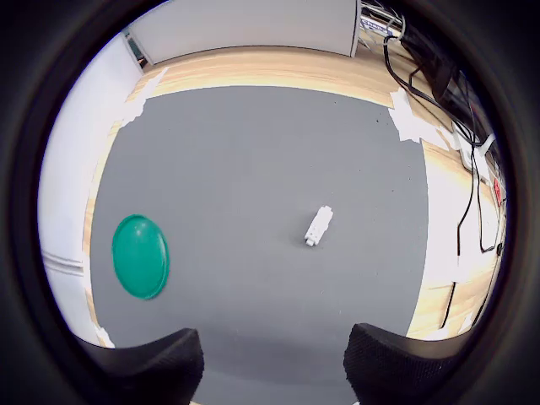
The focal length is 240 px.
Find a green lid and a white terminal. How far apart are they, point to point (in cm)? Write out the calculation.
Green lid: at (141, 256), depth ≈ 19.7 cm
White terminal: at (318, 226), depth ≈ 16.7 cm
Difference across the image ≈ 16.6 cm
Depth difference = 19.7 − 16.7 = 3.0 cm
Total distance = √(difference across the image² + depth difference²) = √(16.6² + 3.0²) = 16.9 cm
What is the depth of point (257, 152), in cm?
21.1
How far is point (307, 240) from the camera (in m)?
0.17
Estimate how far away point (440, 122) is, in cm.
20.4
